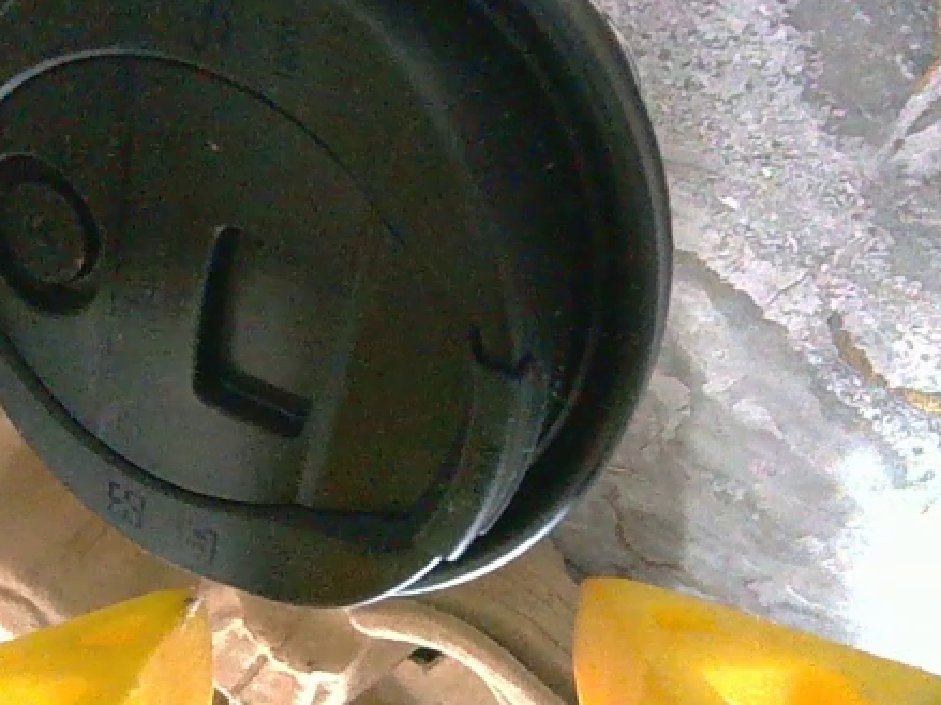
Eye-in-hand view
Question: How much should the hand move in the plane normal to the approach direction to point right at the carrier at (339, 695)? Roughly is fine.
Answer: You'd move 1 cm to the left and 8 cm down.

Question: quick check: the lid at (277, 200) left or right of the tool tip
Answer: I'd say left.

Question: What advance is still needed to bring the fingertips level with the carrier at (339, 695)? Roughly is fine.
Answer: I'd say 6 cm.

